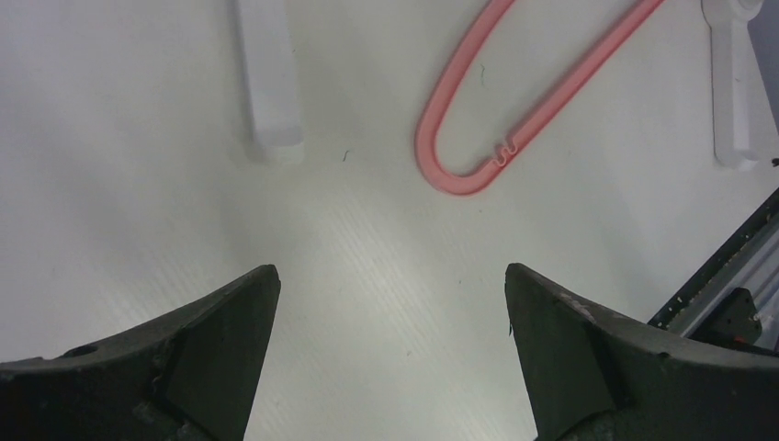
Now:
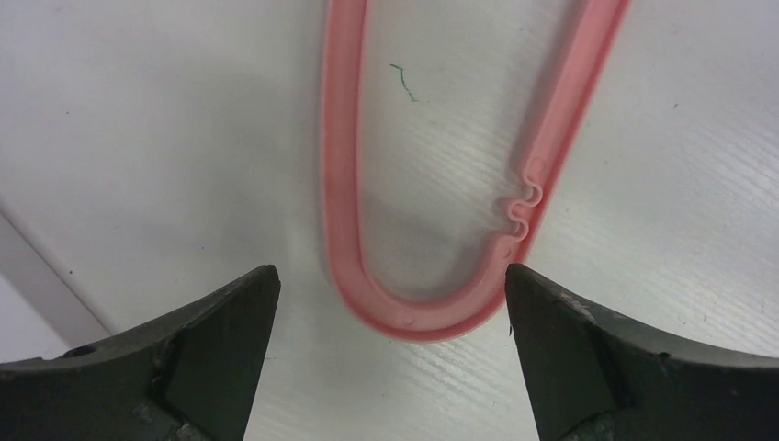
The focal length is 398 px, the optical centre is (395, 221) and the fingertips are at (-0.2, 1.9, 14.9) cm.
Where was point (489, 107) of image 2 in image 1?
[512, 99]
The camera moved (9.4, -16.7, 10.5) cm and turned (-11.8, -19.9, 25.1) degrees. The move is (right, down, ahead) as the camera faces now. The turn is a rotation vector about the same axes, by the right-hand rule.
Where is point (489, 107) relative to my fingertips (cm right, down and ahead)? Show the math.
Match in image 1: (512, 99)
Lens distortion: small
With the camera's turn undone = (512, 99) rotated by (11.8, 19.9, -25.1) degrees = (598, -113)
Shift in y = -113 - 107 = -220 px
Pixels from centre = -113 - 221 = -334 px
Depth = (focal length * move down - pixels from centre * move ahead) / shift = (398 * (-16.7) - (-334) * 10.5) / (-220) = (-6646.6 - (-3507)) / (-220) = -3139.6 / (-220) = 14.3 cm
Right of the camera = (x - centre x) * depth / focal length = (489 - 395) * 14.3 / 398 = 3.4 cm
Down from the camera = (y - centre y) * depth / focal length = (107 - 221) * 14.3 / 398 = -4.1 cm
From the fingertips = (right, down, depth) - fingertips = (3.4, -4.1, 14.3) - (-0.2, 1.9, 14.9) = (3.6, -6.0, -0.6) cm
Between the fingers? no
